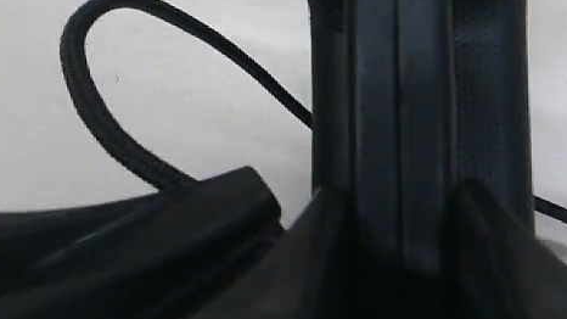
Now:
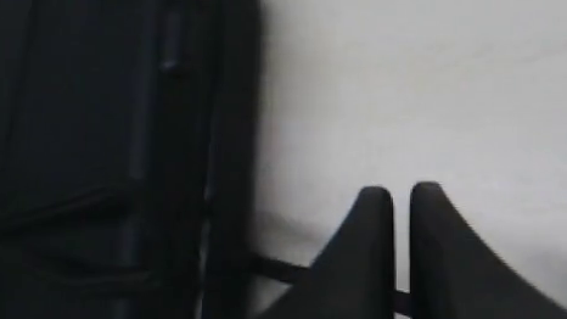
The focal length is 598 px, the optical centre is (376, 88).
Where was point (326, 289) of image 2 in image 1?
on the gripper
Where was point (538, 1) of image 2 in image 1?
out of view
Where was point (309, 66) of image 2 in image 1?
hidden
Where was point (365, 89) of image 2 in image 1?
hidden
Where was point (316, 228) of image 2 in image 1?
hidden
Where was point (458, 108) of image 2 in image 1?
out of view
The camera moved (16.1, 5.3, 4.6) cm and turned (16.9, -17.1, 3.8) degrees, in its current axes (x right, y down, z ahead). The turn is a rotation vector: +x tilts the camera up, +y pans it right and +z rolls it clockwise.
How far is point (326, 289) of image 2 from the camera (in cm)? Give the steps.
Match in image 1: it moves with the camera, so can't triangulate
Depth ≈ 7.8 cm
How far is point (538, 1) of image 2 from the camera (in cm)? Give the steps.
Match in image 1: out of view, so can't triangulate
Depth ≈ 21.7 cm
